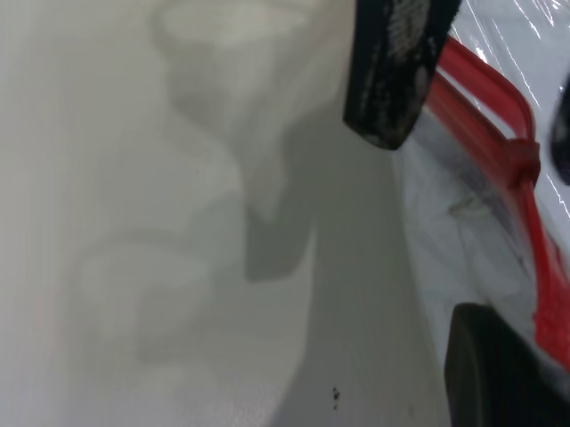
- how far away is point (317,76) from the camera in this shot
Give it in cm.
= 26.8
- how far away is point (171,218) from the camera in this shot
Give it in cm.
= 22.5
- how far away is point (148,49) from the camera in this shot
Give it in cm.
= 25.8
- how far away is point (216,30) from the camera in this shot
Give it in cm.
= 27.0
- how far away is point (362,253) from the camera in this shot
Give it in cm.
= 23.2
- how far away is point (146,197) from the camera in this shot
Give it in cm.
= 22.7
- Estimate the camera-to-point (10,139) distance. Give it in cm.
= 22.8
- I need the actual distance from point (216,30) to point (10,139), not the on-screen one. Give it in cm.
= 10.8
